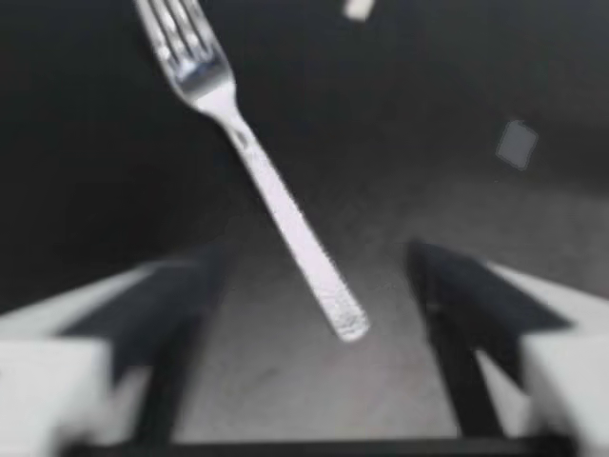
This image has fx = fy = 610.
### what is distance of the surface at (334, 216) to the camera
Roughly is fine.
~276 mm

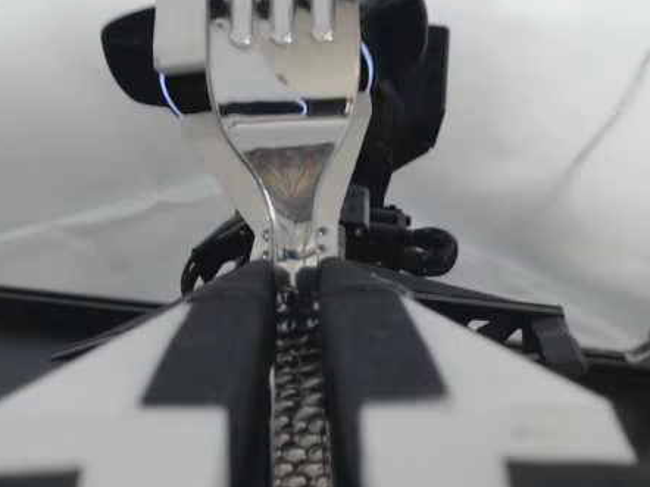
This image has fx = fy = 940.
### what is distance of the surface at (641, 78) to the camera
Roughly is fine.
~786 mm

